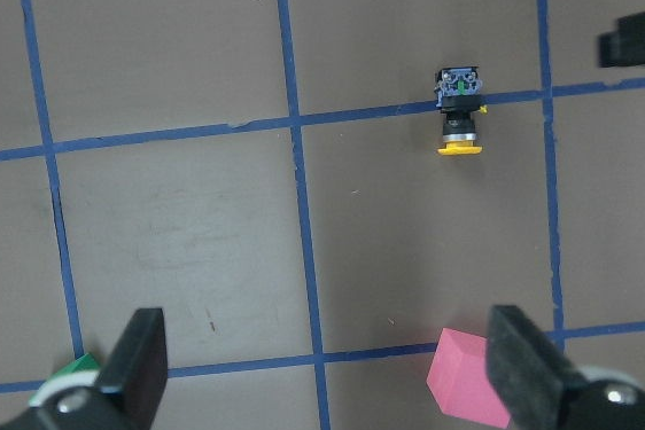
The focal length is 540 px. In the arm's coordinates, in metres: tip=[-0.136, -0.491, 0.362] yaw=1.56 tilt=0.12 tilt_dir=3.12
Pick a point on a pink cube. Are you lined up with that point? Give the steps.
Pink cube: at (463, 390)
Going straight down, the gripper lands at: (307, 196)
Offset right in the image: about 0.134 m
Offset up in the image: about -0.167 m
Image right, in the arm's axes = (cos(yaw), sin(yaw)) = (cos(1.56), sin(1.56)) = (0.011, 1.000)
Image up, in the arm's axes = (-sin(yaw), cos(yaw)) = (-1.000, 0.011)
Move = offset right * image right + offset up * image up = 0.134 * (0.011, 1.000) + (-0.167) * (-1.000, 0.011) = (0.168, 0.132) m
Goal = tip + move = (-0.136, -0.491) + (0.168, 0.132) = (0.032, -0.359) m
Distance to move = sqrt(0.168^2 + 0.132^2) = 0.214 m
Lined up (within 0.02 m)? 0.214 >= 0.02, so no
